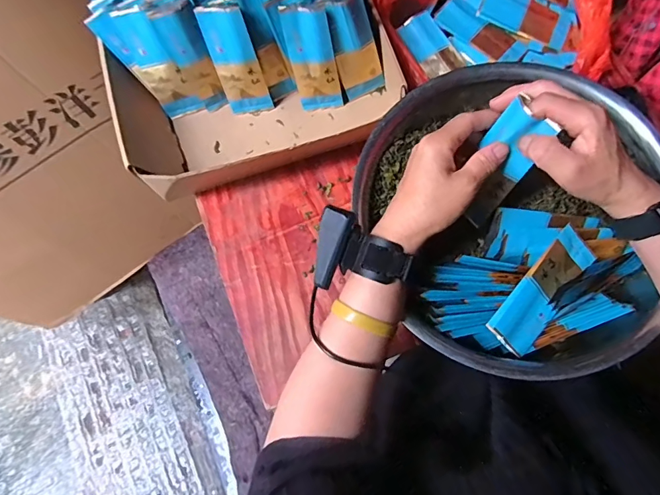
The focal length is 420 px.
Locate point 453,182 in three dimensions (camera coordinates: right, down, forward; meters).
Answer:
(0.102, -0.053, 0.333)

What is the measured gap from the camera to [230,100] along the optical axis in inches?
22.98

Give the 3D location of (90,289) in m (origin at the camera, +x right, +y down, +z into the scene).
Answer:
(-0.534, 0.098, 1.054)

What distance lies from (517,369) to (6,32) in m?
0.767

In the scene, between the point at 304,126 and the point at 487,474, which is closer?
the point at 487,474

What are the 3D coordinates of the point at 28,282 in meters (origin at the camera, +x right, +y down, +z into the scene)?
(-0.588, 0.072, 0.938)

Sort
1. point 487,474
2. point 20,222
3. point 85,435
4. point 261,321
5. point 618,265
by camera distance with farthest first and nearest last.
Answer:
point 85,435 → point 20,222 → point 261,321 → point 618,265 → point 487,474

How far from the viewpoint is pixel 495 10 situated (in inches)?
21.68

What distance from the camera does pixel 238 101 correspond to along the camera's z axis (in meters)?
0.582

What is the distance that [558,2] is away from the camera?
559 mm

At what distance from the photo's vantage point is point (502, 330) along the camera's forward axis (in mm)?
368

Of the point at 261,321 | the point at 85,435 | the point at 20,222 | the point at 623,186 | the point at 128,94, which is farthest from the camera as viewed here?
the point at 85,435

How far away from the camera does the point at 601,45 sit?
1.666ft

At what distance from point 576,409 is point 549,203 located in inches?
8.25

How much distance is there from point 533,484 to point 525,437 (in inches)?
2.00

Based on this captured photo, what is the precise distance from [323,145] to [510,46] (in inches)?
11.64

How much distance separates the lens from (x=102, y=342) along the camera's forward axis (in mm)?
1161

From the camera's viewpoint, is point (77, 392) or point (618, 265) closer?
point (618, 265)

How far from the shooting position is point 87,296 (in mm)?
1059

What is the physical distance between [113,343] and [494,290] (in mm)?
1058

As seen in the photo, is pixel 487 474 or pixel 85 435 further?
pixel 85 435

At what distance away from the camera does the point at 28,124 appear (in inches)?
28.86

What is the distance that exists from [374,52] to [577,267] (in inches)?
14.01
